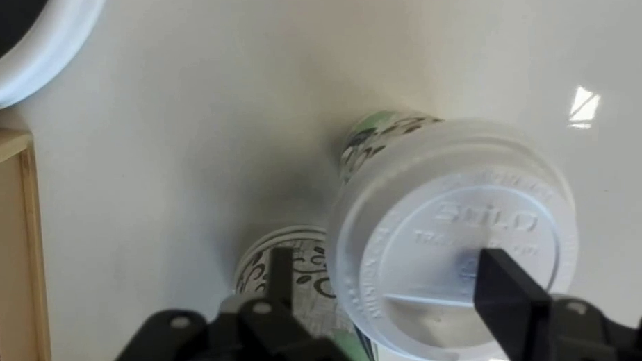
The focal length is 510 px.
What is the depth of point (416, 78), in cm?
27.2
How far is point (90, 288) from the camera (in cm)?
32.8
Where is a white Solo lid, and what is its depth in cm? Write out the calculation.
Position in the image: (457, 192)
Endpoints: (357, 325), (541, 156)
Apparent span = sqrt((541 - 357)**2 + (325 - 156)**2) = 250 px
Real span ~ 8.3 cm
Depth = focal length * real span / apparent span = 510 * 8.3 / 250 = 16.9 cm
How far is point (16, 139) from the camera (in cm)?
27.2
